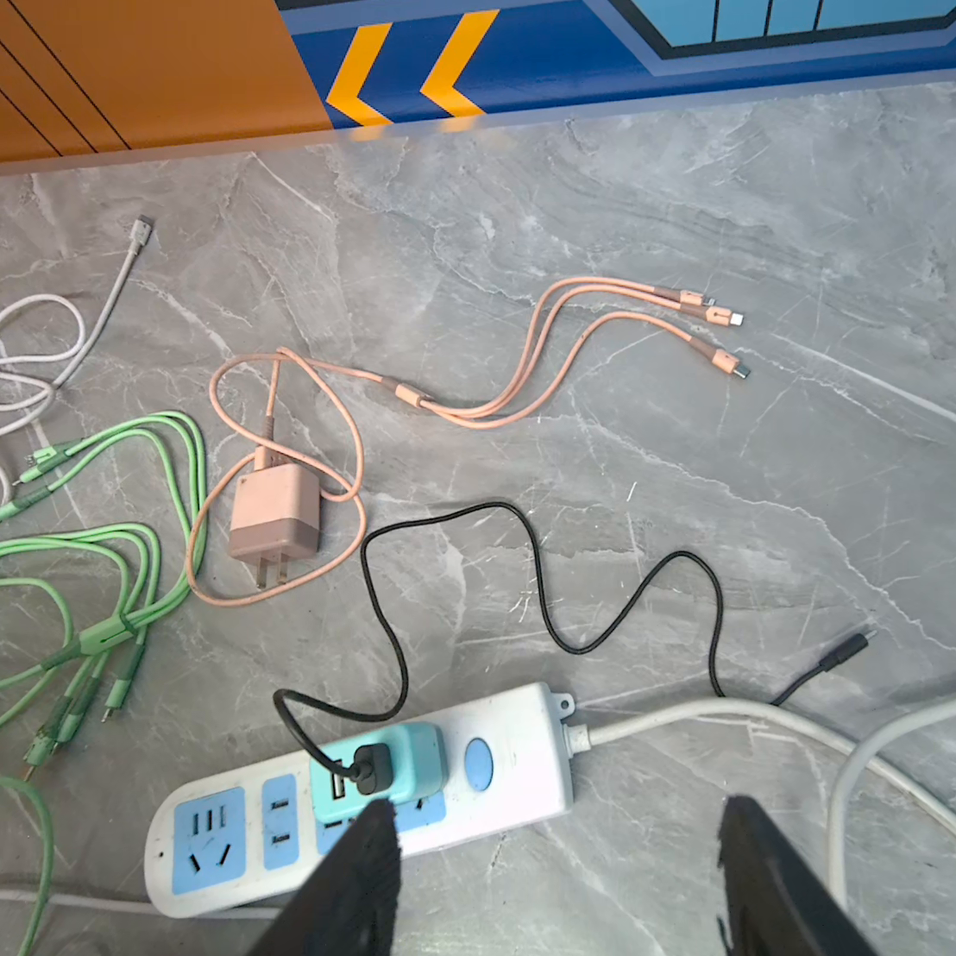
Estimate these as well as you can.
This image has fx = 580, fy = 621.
Input: so is the teal plug seen at (414, 767) left of the tool tip or what
Output: yes
Input: image from the wrist: is it up or down to get on the white power strip
Output: down
Input: Whether the white power strip is to the gripper's right.
Output: no
Input: find the forward offset of the teal plug seen at (414, 767) from the fingertips along the tool axis
I need it in millimeters.
Output: approx. 89 mm
Input: how far do I still have to push forward to be even with the white power strip
I need it in millimeters.
Output: approx. 104 mm
